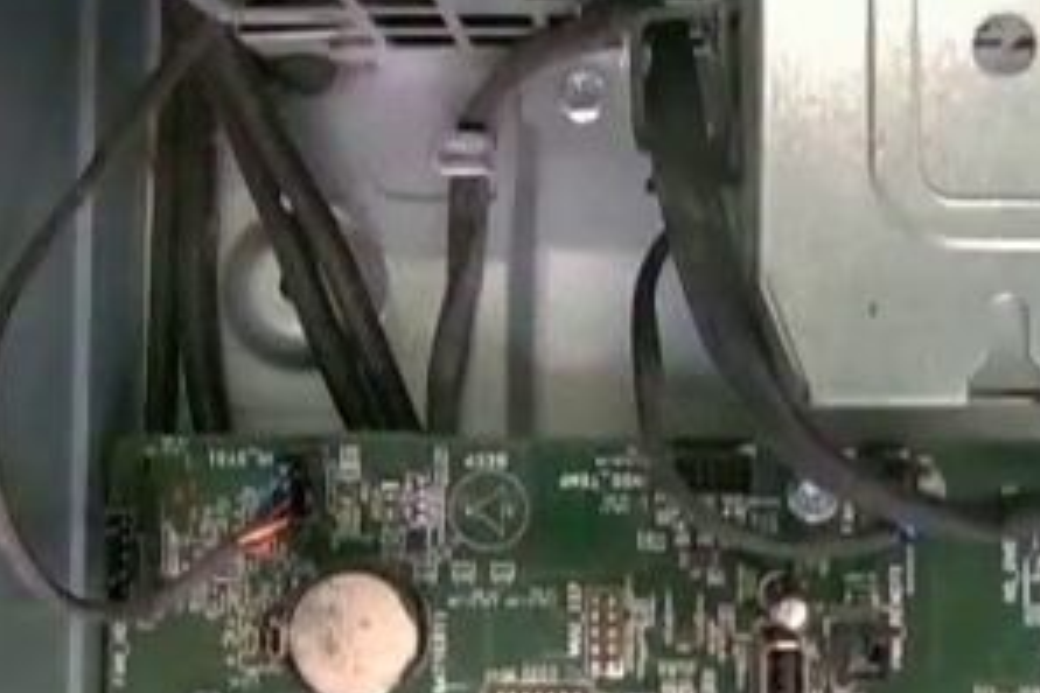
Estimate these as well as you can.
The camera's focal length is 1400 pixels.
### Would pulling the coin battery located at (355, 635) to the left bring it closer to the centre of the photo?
no

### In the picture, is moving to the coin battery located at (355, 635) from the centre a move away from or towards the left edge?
towards

